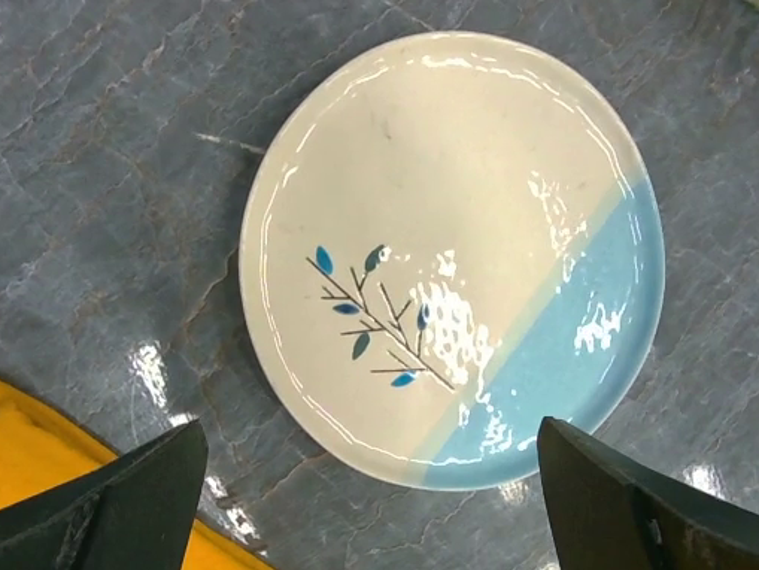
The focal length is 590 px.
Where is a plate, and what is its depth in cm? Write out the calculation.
Position in the image: (452, 245)
Endpoints: (451, 33), (451, 488)
Apparent span = 488 − 33 = 455 px
Physical span ≈ 20.7 cm
Depth = focal length × physical span ÷ apparent span = 590 × 20.7 ÷ 455 = 26.8 cm
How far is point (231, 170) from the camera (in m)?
0.252
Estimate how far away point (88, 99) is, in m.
0.235
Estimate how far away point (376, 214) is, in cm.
26.1
